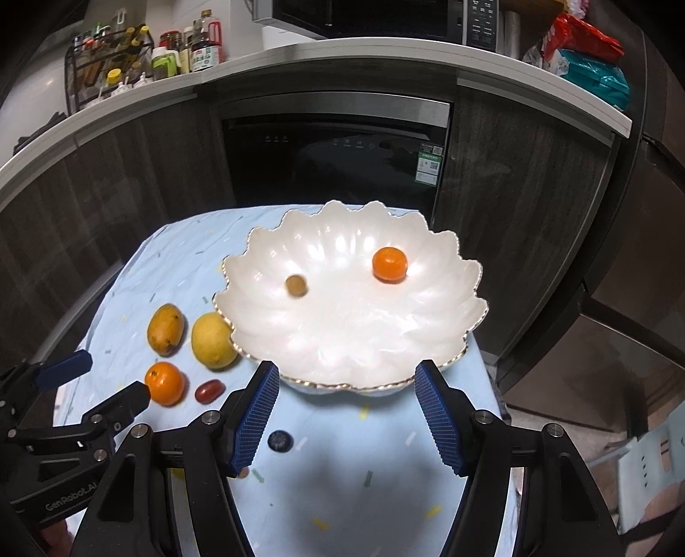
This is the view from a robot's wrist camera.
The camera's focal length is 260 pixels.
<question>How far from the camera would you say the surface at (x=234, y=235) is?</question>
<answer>The depth of the surface at (x=234, y=235) is 42.6 cm.</answer>
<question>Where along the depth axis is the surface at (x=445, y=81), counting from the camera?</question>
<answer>From the viewpoint of this photo, the surface at (x=445, y=81) is 32.1 cm away.</answer>
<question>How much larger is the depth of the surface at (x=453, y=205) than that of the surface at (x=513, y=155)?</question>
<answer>Along the depth axis, the surface at (x=453, y=205) lies beyond the surface at (x=513, y=155) by 12.9 cm.</answer>
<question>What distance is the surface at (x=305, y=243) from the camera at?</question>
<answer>The depth at the surface at (x=305, y=243) is 35.7 cm.</answer>
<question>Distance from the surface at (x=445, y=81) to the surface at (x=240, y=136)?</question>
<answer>Going straight from the surface at (x=240, y=136) to the surface at (x=445, y=81) covers 52.2 cm.</answer>
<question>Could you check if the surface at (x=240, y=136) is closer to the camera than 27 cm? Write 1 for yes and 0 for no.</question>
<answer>0</answer>
